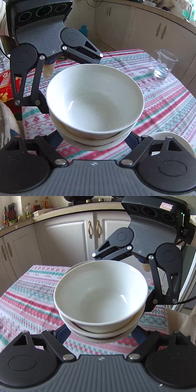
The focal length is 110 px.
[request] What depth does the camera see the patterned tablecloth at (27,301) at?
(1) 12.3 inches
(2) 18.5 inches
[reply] 1
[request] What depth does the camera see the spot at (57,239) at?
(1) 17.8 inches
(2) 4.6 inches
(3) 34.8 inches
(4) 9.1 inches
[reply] 3
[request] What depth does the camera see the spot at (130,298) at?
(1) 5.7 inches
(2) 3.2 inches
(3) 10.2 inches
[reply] 1
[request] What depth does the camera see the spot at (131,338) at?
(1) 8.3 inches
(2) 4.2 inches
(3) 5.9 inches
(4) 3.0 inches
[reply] 1
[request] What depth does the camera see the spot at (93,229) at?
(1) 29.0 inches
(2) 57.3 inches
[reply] 1
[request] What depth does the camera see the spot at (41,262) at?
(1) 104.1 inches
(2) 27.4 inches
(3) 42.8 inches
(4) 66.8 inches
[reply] 3
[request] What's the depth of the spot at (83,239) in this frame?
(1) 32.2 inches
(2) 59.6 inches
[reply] 1
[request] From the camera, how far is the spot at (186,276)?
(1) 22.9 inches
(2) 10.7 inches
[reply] 1
